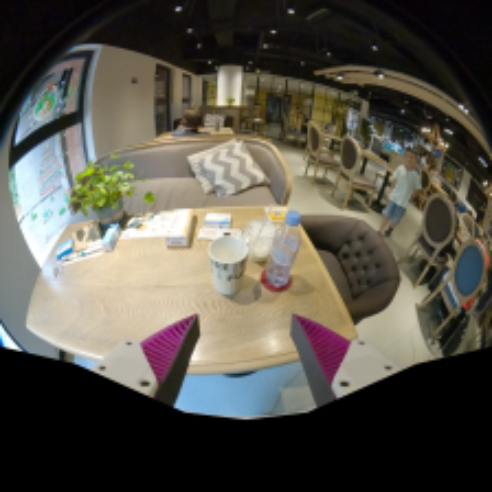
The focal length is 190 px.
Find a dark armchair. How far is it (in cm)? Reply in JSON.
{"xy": [359, 264], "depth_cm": 85.2}
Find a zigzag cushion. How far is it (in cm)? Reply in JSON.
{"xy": [225, 168], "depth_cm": 131.1}
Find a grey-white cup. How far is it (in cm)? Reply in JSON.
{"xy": [229, 266], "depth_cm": 40.6}
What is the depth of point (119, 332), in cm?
36.3
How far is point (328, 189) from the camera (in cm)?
282.8
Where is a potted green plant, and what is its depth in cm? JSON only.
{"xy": [99, 194], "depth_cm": 52.7}
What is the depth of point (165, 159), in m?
1.42
